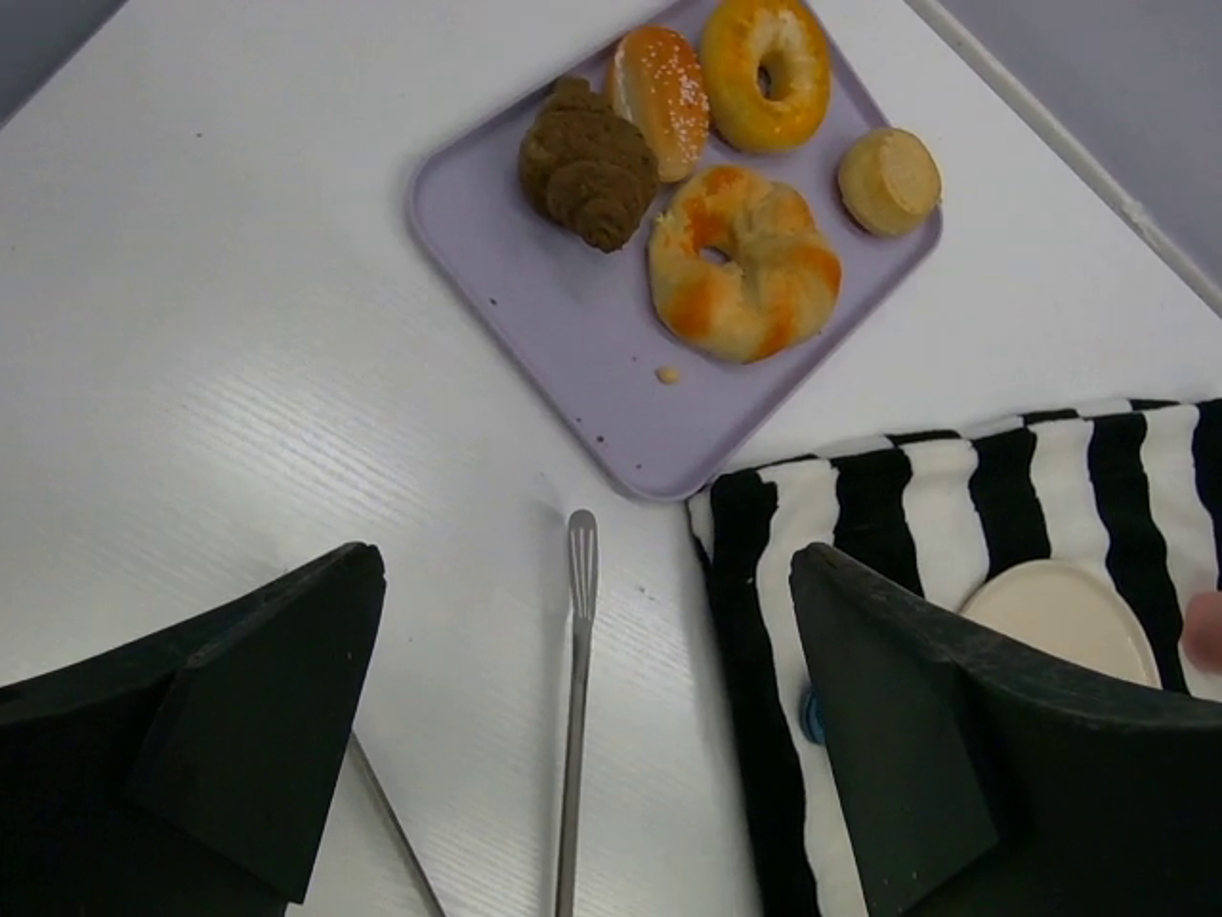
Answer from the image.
Prompt: Estimate the distance from the camera to the tray.
Response: About 15.4 in

Prompt: Jaw opening for the orange-dusted bagel at (749, 306)?
Response: About 4.0 in

Prompt: the bread at (655, 85) how wide
Response: About 1.8 in

Prompt: Farther one, the striped cloth or the orange-dusted bagel at (749, 306)?
Response: The striped cloth

